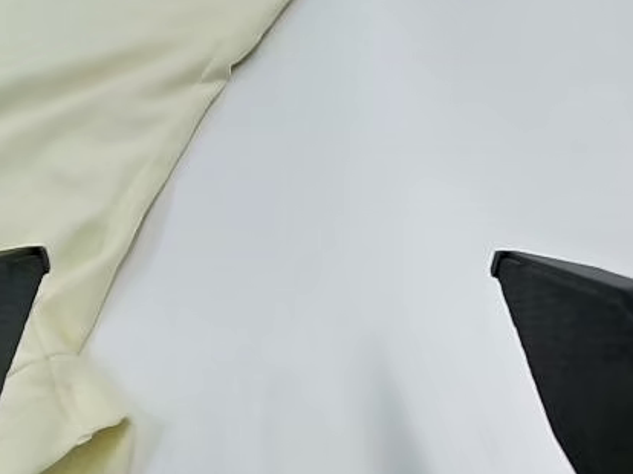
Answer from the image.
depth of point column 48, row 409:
13.3 cm
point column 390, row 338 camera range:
15.4 cm
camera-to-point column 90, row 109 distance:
21.5 cm
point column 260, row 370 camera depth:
15.0 cm
